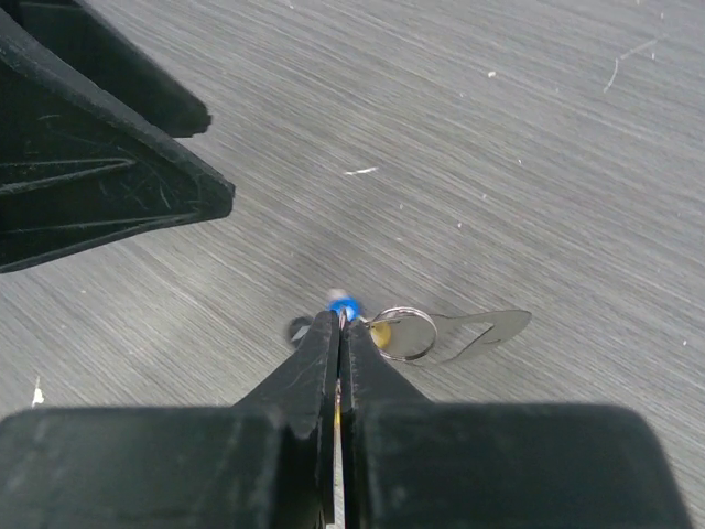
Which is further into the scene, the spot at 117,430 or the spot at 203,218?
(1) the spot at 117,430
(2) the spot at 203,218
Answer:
2
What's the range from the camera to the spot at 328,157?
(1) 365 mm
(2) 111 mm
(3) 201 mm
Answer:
1
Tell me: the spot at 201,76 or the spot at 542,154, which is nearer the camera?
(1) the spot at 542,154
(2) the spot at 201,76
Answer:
1
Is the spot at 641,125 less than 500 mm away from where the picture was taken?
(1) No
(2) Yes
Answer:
2
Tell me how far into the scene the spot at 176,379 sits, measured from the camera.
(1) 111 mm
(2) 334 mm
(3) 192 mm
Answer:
2
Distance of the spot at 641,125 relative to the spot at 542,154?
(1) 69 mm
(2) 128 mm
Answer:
1
